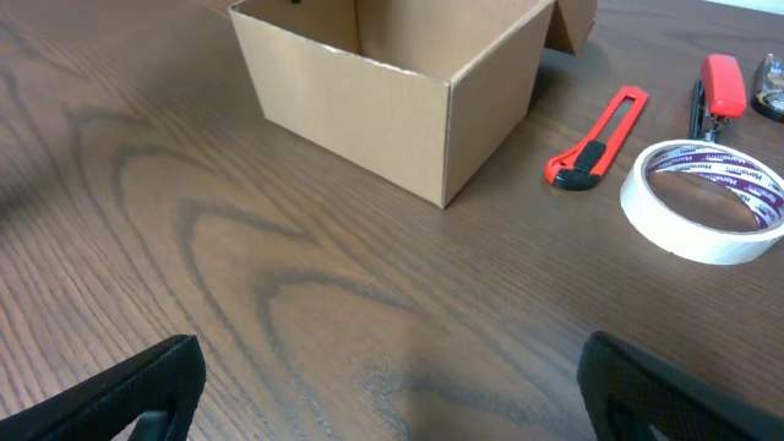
### Identify whether the red-and-black cutter at (576, 170) is left or right of the gripper in the image.
Right

### Required end-effector translation to the box at (393, 79)? A rough figure will do.
0 in right, then 2 in up, then 6 in forward

### How far apart are the fingertips and the white tape roll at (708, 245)? A rough figure will do.
About 9 in

### What forward advance puts the fingertips level with the red-and-black cutter at (576, 170)? A rough figure will do.
About 8 in

